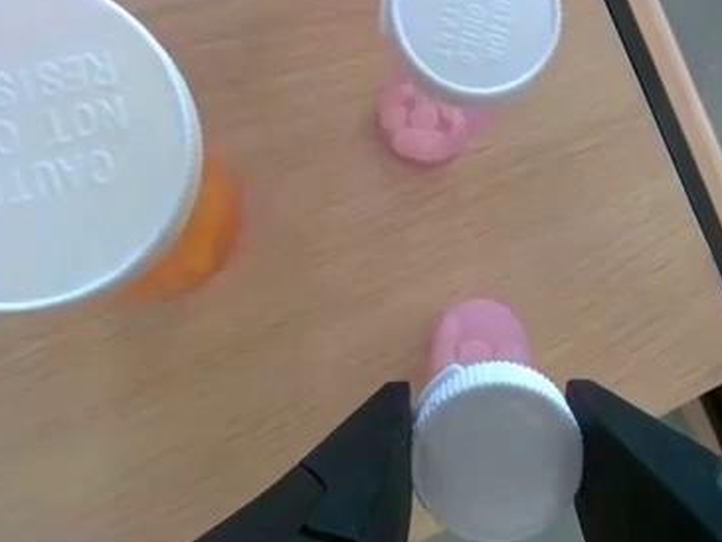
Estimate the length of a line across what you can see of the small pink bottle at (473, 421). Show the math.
Actual size ~ 2.4 cm
Edges: (414, 421), (576, 421)
Size in pixels = 576 - 414 = 162 px
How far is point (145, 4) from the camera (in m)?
0.15
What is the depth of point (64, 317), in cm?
14.3
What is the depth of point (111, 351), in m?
0.14
